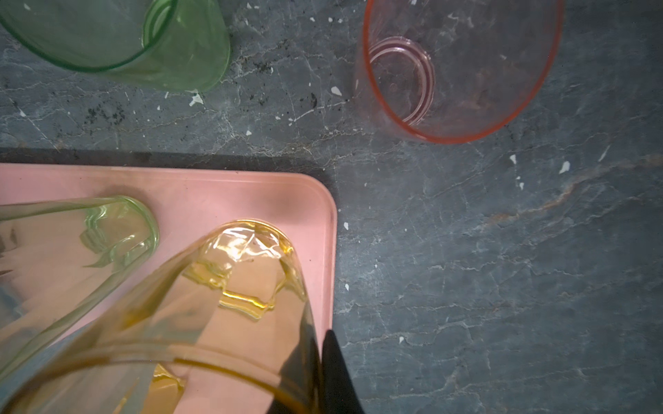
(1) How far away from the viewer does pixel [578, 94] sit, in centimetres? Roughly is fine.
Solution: 19cm
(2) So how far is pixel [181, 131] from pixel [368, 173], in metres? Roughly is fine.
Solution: 0.16m
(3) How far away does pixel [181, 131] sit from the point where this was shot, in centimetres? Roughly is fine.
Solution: 19cm
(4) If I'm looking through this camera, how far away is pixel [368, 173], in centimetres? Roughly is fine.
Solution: 20cm
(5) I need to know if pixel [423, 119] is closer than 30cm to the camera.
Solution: yep
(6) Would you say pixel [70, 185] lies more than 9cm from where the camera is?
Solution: yep
